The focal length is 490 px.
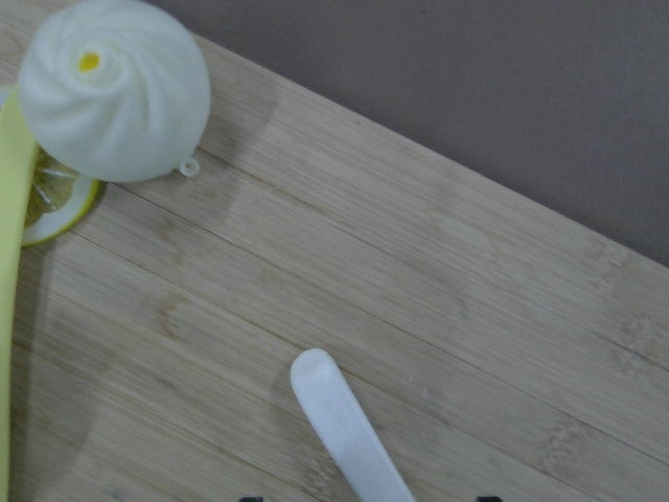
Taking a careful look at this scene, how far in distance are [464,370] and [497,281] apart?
3.4cm

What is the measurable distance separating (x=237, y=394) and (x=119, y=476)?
0.052 m

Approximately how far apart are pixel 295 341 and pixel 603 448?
0.389 ft

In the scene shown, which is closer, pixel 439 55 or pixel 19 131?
pixel 19 131

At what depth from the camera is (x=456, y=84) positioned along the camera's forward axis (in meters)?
0.193

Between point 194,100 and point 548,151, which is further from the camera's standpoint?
point 548,151

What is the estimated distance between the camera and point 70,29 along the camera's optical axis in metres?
0.142

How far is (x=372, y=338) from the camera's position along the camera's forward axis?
0.582 ft

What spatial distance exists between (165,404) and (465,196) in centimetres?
13.3

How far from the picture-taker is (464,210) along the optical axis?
7.03 inches

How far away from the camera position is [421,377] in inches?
6.96

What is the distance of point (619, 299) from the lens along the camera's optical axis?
17.8 cm

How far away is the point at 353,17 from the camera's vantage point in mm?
194

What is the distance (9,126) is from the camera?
170 mm

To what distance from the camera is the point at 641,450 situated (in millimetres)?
176

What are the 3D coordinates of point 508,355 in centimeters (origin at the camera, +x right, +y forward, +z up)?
(6.3, 17.7, -3.7)

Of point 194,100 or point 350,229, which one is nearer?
point 194,100

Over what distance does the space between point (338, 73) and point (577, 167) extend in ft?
0.333

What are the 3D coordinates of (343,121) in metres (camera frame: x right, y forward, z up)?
(0.003, 0.179, 0.049)

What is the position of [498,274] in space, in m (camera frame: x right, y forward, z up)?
(0.060, 0.178, -0.008)

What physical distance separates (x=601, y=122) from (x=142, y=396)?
0.670 feet
